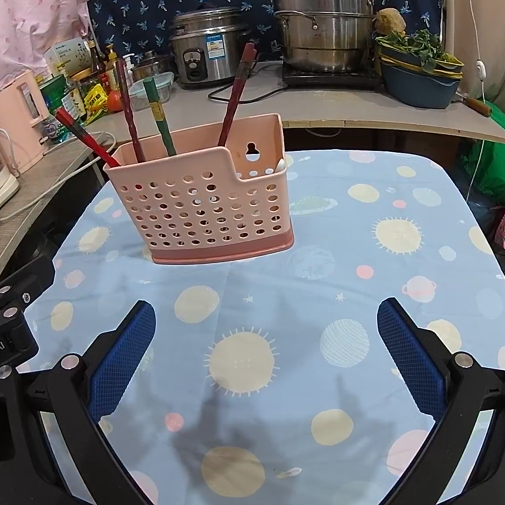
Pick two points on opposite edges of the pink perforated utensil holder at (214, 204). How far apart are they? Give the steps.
True size ≈ 15.9 cm
Edge pixels: (189, 128), (213, 262)
Size in pixels = √((213 − 189)² + (262 − 128)²) = 136 px
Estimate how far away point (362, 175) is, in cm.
42.0
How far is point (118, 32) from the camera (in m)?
0.84
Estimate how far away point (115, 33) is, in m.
0.84
